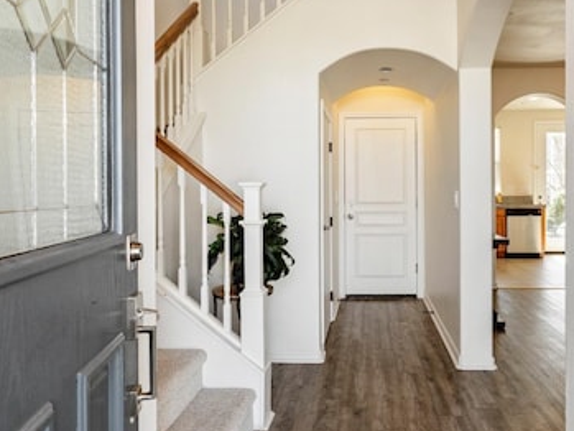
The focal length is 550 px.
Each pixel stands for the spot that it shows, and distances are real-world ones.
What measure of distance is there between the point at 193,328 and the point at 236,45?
2101 millimetres

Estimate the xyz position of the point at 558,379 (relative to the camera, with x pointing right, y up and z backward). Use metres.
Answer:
(1.73, -1.04, -3.33)

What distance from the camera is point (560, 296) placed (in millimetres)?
5797

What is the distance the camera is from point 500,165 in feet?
31.5

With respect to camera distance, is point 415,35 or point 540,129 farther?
point 540,129

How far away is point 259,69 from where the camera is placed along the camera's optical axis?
12.9 ft

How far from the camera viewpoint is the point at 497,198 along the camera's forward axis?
9405 millimetres

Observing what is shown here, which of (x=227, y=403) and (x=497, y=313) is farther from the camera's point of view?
(x=497, y=313)

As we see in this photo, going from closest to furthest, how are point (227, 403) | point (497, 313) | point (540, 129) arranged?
point (227, 403), point (497, 313), point (540, 129)

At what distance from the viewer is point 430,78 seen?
4.39 metres

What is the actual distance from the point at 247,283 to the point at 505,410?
157cm

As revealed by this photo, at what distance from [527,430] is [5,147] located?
109 inches

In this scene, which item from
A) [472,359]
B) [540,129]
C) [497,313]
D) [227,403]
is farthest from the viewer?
[540,129]

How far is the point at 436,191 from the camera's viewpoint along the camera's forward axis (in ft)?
16.4

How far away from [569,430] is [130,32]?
155 centimetres

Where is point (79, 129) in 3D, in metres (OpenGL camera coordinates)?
(-0.29, 0.12, -0.81)

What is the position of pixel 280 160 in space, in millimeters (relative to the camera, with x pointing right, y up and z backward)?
(-35, 399, -3963)

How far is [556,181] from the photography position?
9.55 meters

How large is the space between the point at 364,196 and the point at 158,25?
2722 millimetres

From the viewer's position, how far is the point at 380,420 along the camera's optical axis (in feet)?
9.38

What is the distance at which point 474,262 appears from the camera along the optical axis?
361 centimetres

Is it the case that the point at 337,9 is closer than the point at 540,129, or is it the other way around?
the point at 337,9

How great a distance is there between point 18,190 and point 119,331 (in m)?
0.33
